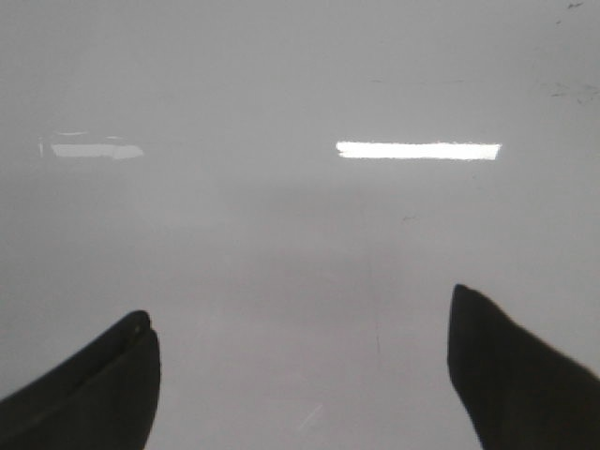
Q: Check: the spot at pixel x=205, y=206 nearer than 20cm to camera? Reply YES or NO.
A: NO
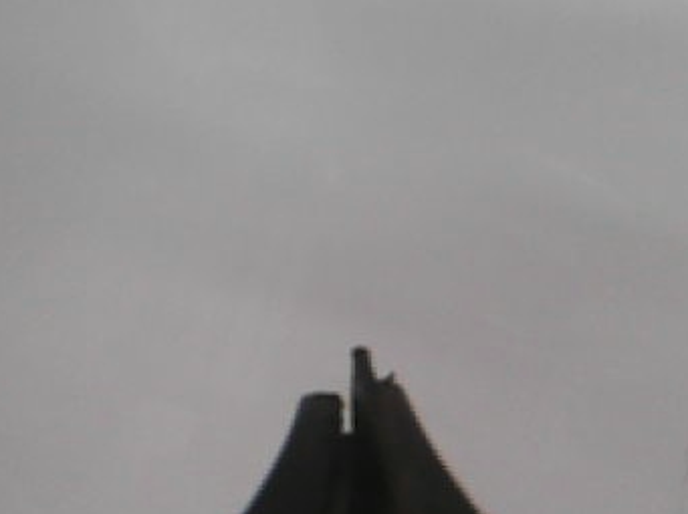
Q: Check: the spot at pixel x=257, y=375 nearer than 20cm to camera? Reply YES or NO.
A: NO
